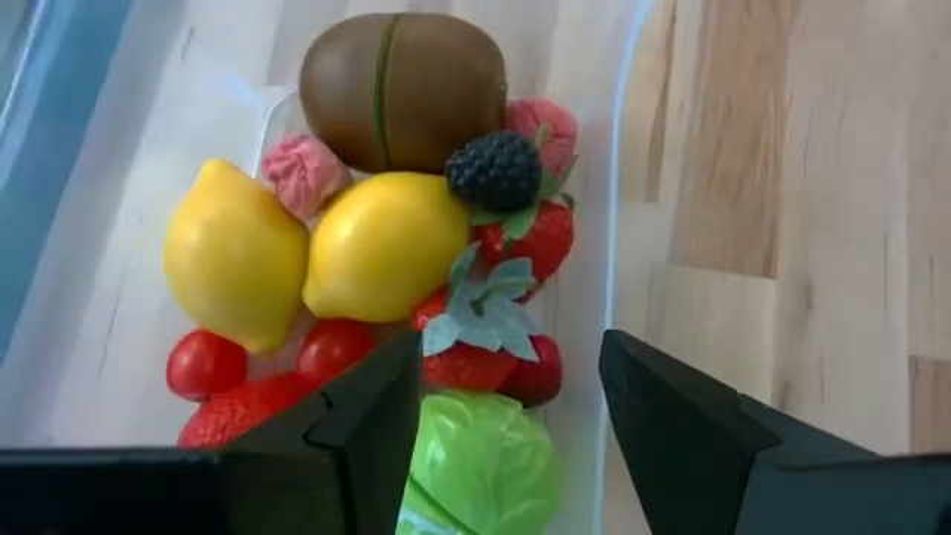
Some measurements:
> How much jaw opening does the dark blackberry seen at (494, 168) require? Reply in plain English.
0.027 meters, roughly.
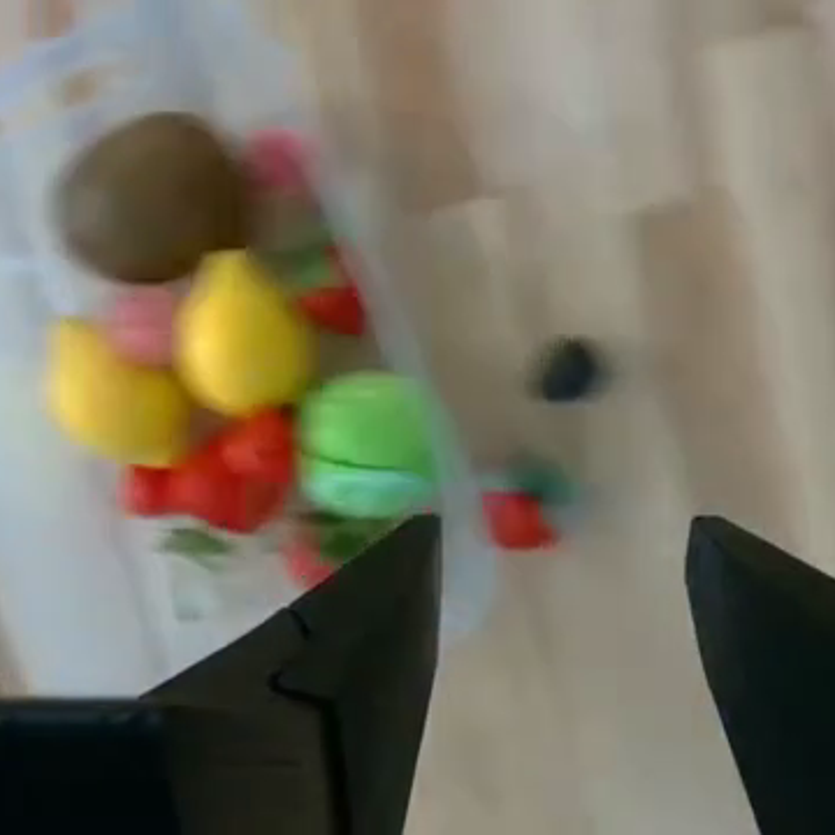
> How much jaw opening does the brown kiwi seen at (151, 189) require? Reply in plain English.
0.061 meters, roughly.
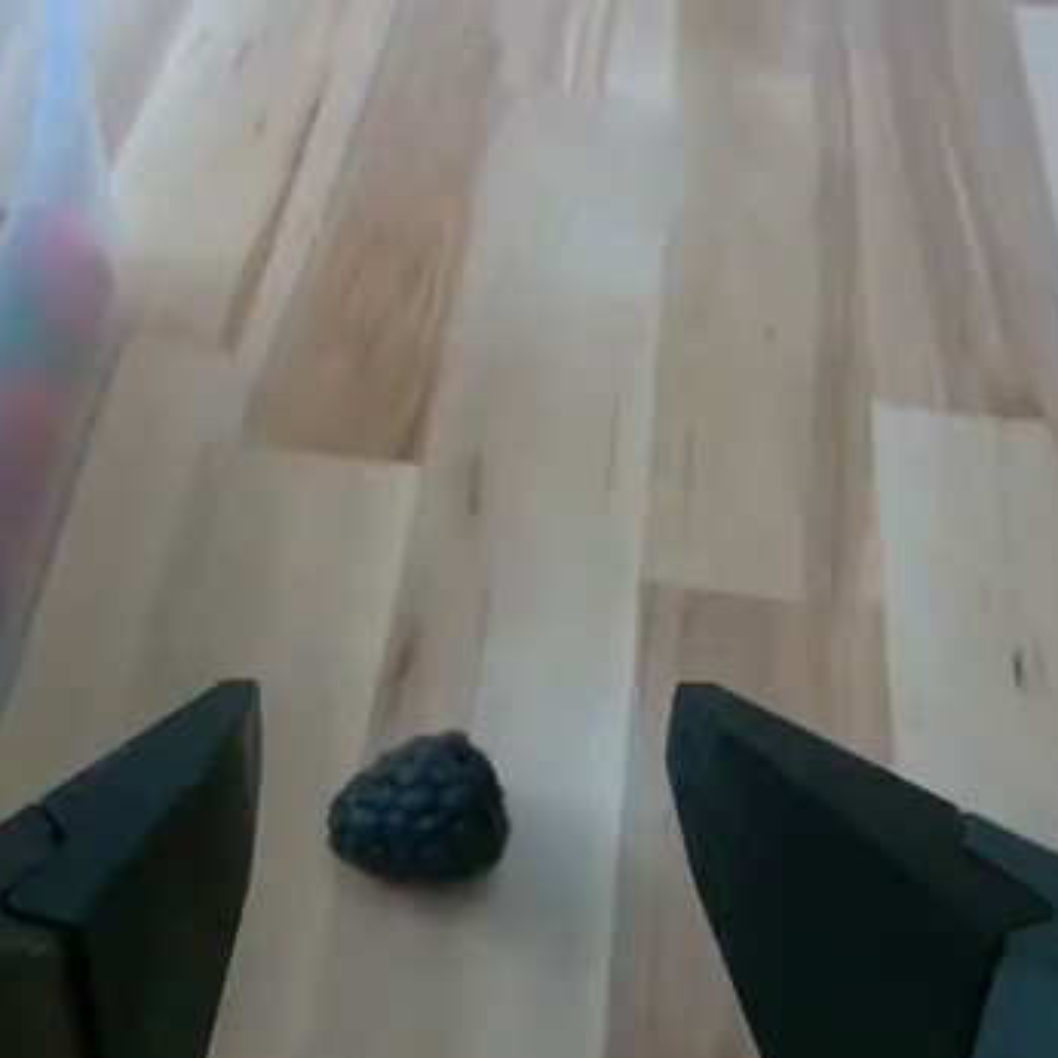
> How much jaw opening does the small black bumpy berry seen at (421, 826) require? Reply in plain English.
0.026 meters, roughly.
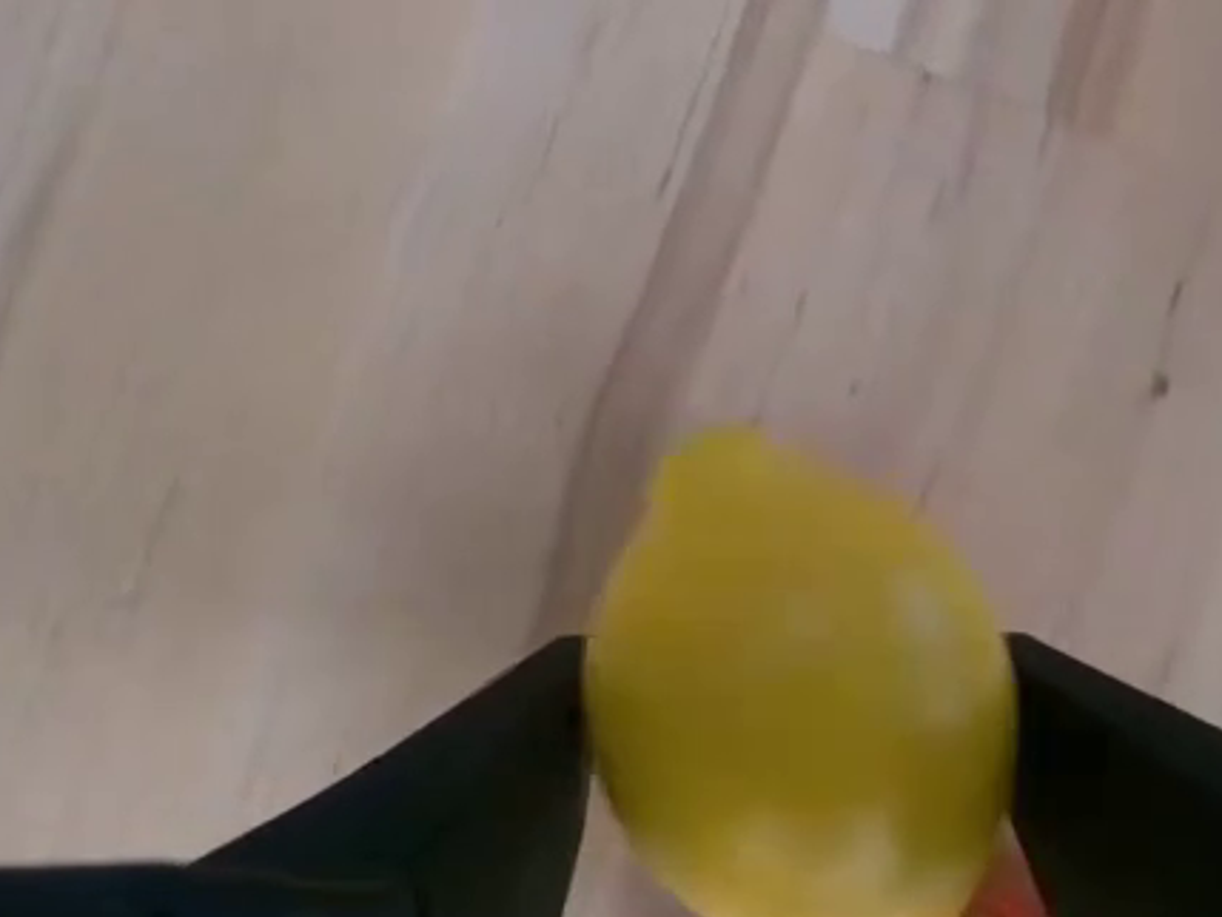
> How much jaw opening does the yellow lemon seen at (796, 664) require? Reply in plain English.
0.044 meters, roughly.
